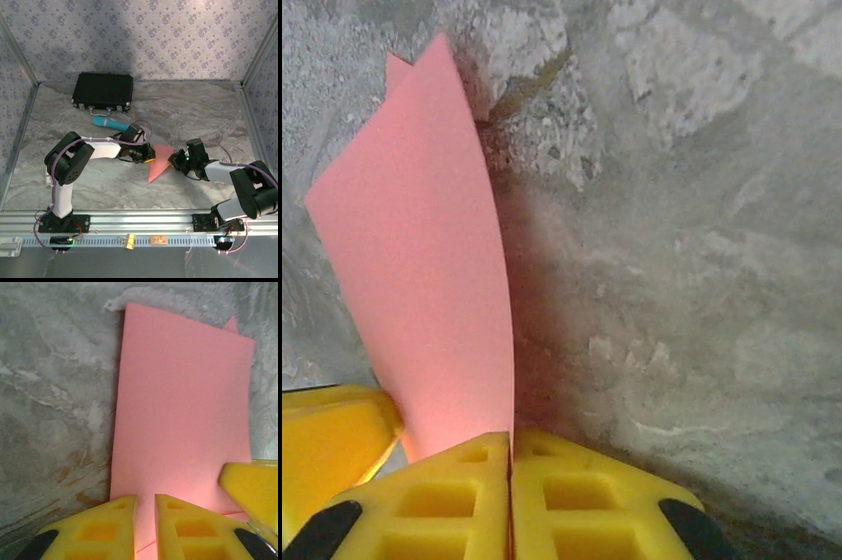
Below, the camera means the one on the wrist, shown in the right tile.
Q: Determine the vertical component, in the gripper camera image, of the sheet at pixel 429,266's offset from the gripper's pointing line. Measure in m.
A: Up 0.028m
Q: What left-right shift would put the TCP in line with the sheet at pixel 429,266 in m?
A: Left 0.019m
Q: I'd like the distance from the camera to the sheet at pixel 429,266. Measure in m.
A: ~0.110m
